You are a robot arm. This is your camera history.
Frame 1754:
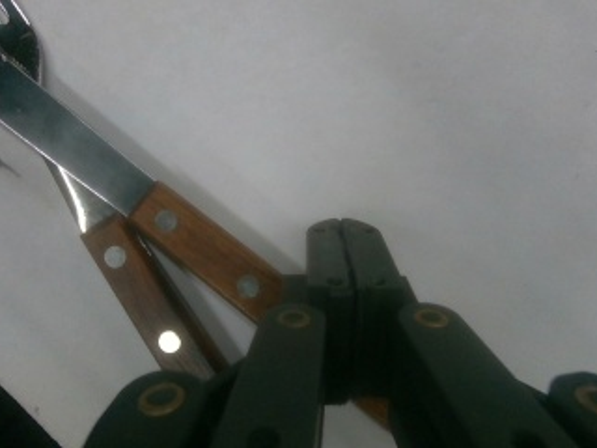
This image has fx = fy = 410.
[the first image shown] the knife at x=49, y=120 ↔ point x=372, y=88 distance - 3.6 inches
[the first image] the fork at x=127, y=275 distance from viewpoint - 4.3 inches
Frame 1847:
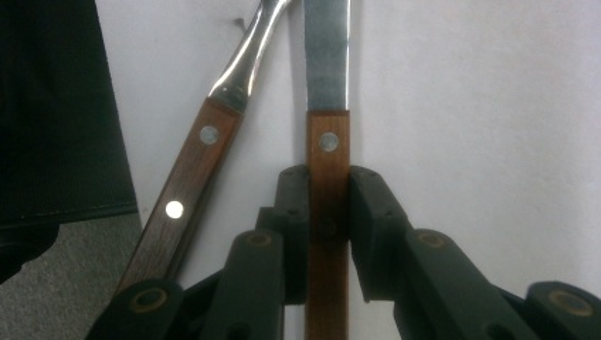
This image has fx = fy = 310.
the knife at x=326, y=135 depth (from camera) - 3.4 inches
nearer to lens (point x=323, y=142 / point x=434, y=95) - point x=323, y=142
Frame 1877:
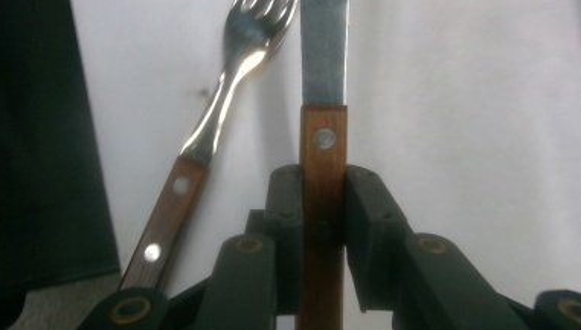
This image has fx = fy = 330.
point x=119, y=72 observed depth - 5.3 inches
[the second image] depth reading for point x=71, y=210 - 9.6 inches
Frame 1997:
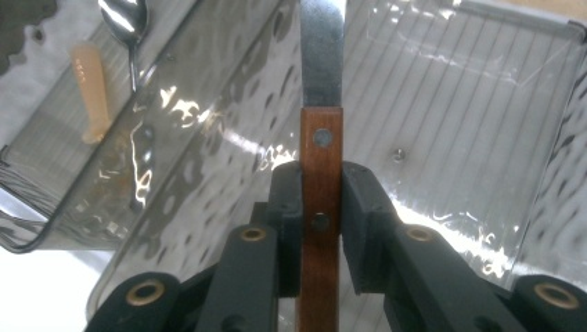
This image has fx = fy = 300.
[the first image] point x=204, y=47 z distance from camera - 4.7 inches
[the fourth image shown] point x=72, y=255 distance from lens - 7.7 inches
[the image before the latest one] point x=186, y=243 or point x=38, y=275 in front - point x=186, y=243
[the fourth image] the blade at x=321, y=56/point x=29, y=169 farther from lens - point x=29, y=169
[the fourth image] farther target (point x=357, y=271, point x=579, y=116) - point x=579, y=116
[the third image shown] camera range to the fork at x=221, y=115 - 5.4 inches
